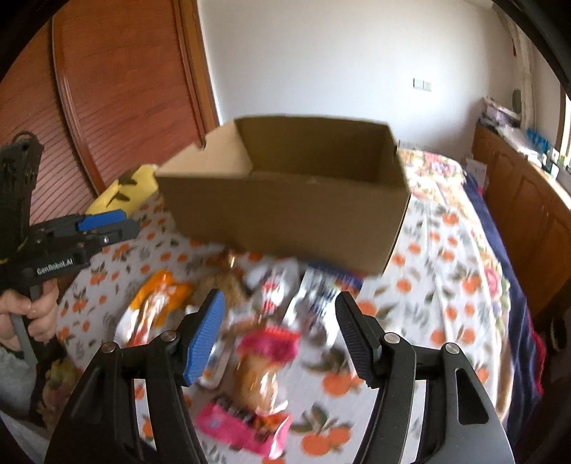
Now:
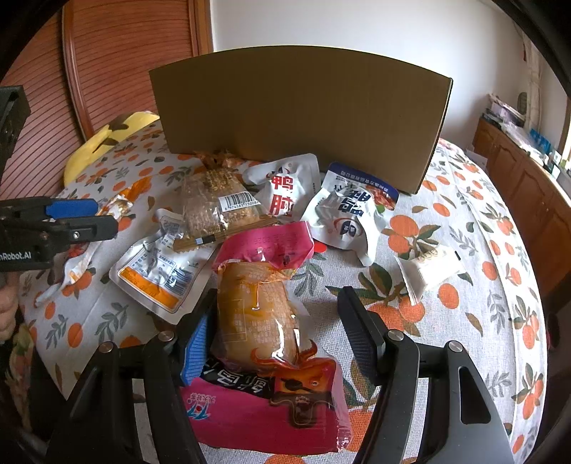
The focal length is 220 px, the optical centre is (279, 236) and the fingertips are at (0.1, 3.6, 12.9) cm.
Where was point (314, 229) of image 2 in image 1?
[293, 325]
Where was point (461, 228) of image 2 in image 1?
[419, 301]
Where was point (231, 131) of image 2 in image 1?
[233, 228]
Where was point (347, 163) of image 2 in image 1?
[322, 259]
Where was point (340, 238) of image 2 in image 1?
[309, 332]
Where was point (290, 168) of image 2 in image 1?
[278, 271]
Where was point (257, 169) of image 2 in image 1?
[254, 273]
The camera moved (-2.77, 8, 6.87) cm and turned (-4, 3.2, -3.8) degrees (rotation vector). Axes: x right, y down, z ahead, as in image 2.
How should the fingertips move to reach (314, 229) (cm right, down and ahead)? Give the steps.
Match in image 1: (293, 325)
Lens distortion: too large to triangulate
Depth by eye: about 14.7 cm
Right of the camera = (x - centre x) * depth / focal length = (314 - 279) * 14.7 / 220 = 2.3 cm
Down from the camera = (y - centre y) * depth / focal length = (229 - 236) * 14.7 / 220 = -0.5 cm
From the fingertips = (right, down, depth) - fingertips = (2.3, -0.5, 14.7) - (0.1, 3.6, 12.9) = (2.2, -4.1, 1.8) cm
Would closing now pinch that exact spot? no
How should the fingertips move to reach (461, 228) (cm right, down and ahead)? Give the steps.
Match in image 1: (419, 301)
Lens distortion: too large to triangulate
Depth by eye: about 15.7 cm
Right of the camera: about 17.3 cm
Down from the camera: about -0.7 cm
From the fingertips = (right, down, depth) - fingertips = (17.3, -0.7, 15.7) - (0.1, 3.6, 12.9) = (17.2, -4.3, 2.8) cm
Would closing now pinch that exact spot? no
